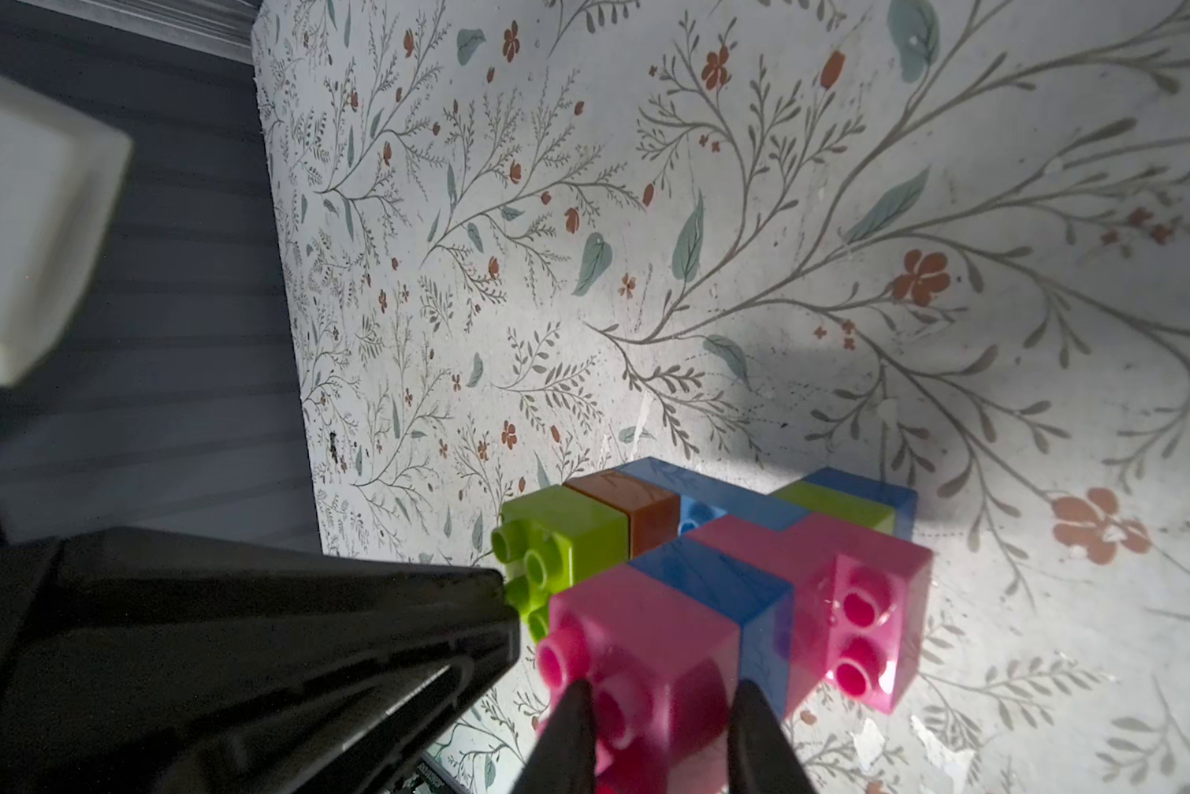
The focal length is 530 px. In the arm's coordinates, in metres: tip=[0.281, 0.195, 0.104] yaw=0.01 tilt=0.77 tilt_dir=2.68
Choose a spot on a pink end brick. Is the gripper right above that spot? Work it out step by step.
Pink end brick: pixel (640, 623)
Going straight down, the gripper lands at: (675, 707)
Error right in the picture ≈ -0.005 m
Error up in the picture ≈ 0.015 m
Picture right, in the arm's axes = (cos(yaw), sin(yaw)) = (cos(0.01), sin(0.01)) = (1.000, 0.010)
Picture up, in the arm's axes = (-sin(yaw), cos(yaw)) = (-0.010, 1.000)
Move = error right × picture right + error up × picture up = -0.005 × (1.000, 0.010) + 0.015 × (-0.010, 1.000) = (-0.005, 0.015) m
Goal = tip + move = (0.281, 0.195) + (-0.005, 0.015) = (0.276, 0.210) m
Distance to move = √((-0.005)² + 0.015²) = 0.016 m
Lined up (within 0.02 m)? 0.016 < 0.02, so yes
